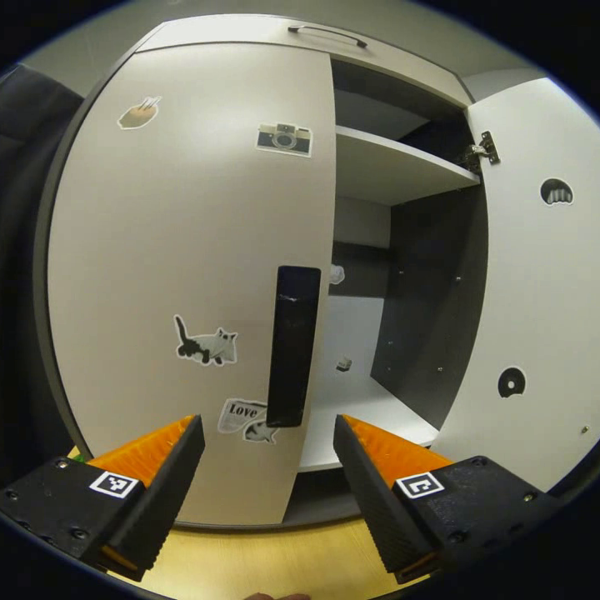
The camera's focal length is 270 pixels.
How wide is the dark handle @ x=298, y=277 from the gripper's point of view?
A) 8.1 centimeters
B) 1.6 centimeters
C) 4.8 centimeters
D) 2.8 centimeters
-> D
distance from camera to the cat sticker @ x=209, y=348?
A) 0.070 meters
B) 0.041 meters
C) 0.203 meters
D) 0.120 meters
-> C
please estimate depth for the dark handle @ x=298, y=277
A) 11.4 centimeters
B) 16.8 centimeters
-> B
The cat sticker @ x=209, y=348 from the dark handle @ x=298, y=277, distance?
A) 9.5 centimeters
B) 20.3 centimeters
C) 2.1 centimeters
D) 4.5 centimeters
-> A
